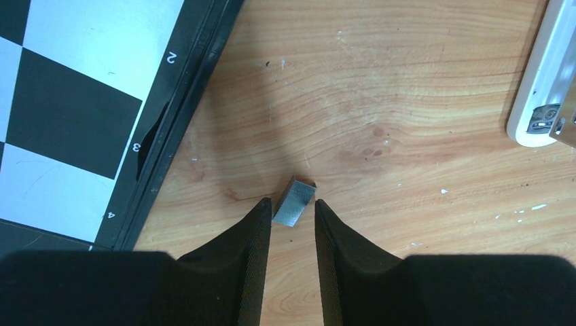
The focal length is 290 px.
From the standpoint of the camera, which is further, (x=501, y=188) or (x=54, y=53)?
(x=501, y=188)

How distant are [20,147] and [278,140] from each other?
96mm

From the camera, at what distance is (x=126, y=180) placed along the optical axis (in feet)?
0.373

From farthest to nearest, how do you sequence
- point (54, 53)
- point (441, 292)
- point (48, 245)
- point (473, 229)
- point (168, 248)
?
point (473, 229)
point (168, 248)
point (48, 245)
point (54, 53)
point (441, 292)

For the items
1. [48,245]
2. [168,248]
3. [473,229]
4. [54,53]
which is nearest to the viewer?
[54,53]

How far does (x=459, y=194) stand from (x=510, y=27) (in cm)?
8.7

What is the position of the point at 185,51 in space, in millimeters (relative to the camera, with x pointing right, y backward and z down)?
(-35, -95, -37)

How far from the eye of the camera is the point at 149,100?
10.0 cm

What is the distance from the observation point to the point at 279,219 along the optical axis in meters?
0.153

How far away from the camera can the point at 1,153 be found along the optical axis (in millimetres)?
102

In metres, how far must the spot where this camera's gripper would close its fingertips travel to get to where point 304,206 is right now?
0.007

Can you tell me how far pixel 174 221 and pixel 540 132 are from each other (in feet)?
0.616

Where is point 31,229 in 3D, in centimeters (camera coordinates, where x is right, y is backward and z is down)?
(-10.7, -11.9, 2.6)

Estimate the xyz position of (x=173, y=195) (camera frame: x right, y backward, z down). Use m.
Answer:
(-0.059, -0.144, 0.015)

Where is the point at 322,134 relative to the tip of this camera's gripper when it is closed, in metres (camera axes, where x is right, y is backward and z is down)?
(0.014, 0.011, -0.033)

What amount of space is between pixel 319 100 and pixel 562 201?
17.1cm

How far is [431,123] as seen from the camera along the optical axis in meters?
0.143

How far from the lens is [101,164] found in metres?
0.109

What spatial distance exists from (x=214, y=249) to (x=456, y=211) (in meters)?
0.151

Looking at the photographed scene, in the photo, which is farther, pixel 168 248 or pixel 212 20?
pixel 168 248

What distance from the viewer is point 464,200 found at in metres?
0.170

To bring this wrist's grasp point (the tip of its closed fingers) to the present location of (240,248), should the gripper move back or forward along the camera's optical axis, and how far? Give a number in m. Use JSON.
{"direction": "back", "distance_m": 0.068}

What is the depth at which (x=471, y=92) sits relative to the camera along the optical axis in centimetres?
13.7

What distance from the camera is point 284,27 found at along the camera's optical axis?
0.373ft

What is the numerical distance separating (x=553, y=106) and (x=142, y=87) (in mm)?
175

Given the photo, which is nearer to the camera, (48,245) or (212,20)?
(212,20)

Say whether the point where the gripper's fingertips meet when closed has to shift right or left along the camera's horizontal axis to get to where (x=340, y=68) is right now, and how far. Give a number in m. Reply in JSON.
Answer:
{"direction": "right", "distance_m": 0.021}
